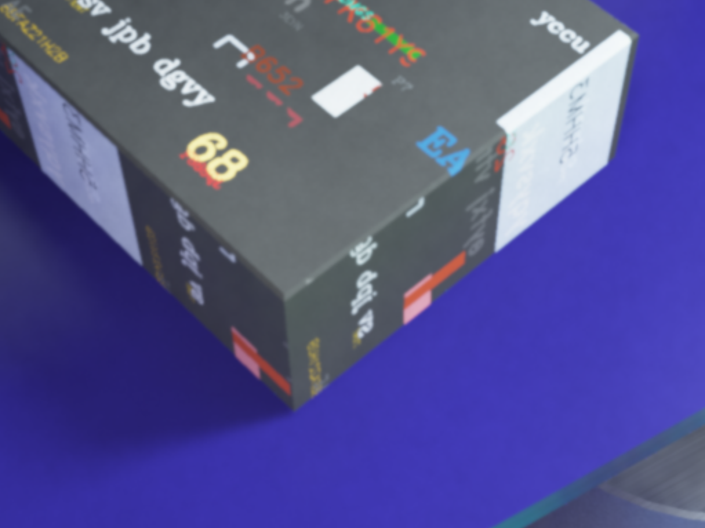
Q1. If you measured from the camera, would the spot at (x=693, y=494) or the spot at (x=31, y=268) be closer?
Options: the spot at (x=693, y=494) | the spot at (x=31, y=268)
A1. the spot at (x=31, y=268)

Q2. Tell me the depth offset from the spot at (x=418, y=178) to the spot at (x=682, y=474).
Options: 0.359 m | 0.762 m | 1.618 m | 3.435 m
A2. 0.359 m

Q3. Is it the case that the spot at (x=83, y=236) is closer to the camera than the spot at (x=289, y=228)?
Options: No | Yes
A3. No

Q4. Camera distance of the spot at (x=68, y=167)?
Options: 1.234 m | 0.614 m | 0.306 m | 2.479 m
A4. 0.306 m

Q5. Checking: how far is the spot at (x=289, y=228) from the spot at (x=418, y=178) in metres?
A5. 0.026 m

